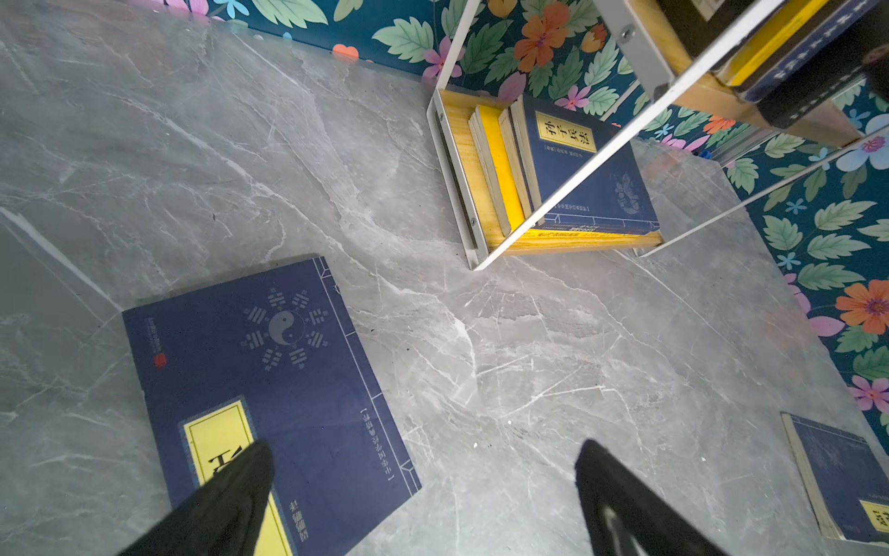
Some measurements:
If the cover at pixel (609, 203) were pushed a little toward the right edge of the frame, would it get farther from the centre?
Yes.

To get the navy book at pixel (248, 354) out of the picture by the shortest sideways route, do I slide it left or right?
Left.

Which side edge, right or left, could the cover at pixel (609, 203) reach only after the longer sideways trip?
Left.

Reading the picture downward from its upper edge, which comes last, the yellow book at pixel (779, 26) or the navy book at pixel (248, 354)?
The navy book.

